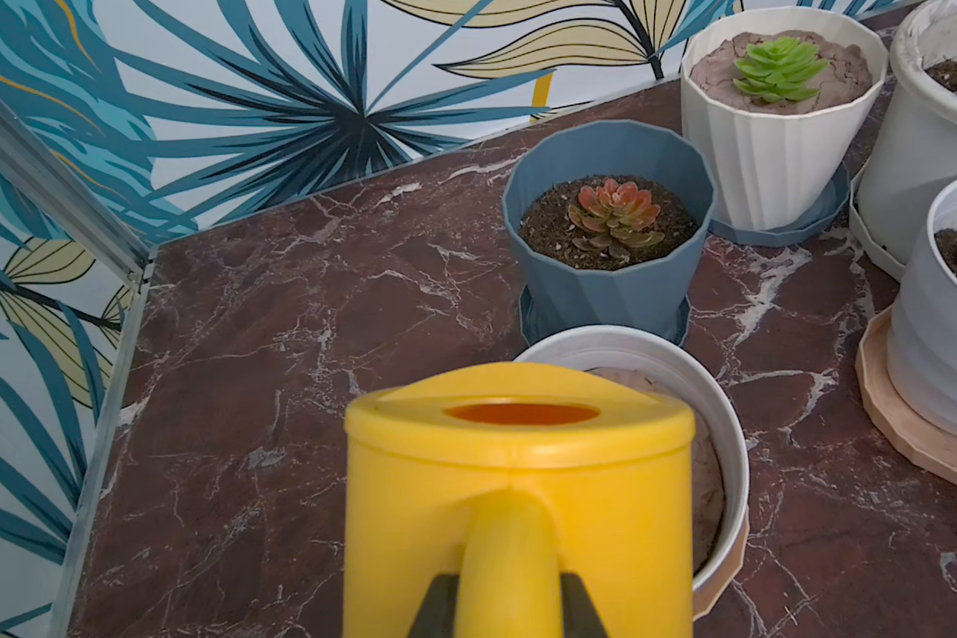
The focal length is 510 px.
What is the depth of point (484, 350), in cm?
42.9
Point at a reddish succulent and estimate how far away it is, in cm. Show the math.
Pixel: (619, 211)
Opposite edges: (575, 226), (660, 210)
Size in pixels = √((660 - 575)² + (226 - 210)²) = 86 px
True size ≈ 5.8 cm
Distance = focal length · true size / size in pixels = 510 · 5.8 / 86 = 34.4 cm
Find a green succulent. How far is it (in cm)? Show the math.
Pixel: (781, 64)
Opposite edges: (742, 72), (828, 65)
Size in pixels = √((828 - 742)² + (72 - 65)²) = 86 px
True size ≈ 6.0 cm
Distance = focal length · true size / size in pixels = 510 · 6.0 / 86 = 35.6 cm
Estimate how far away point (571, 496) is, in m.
0.103
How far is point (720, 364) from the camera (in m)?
0.386
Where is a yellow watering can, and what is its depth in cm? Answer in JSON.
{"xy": [517, 585], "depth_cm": 7.7}
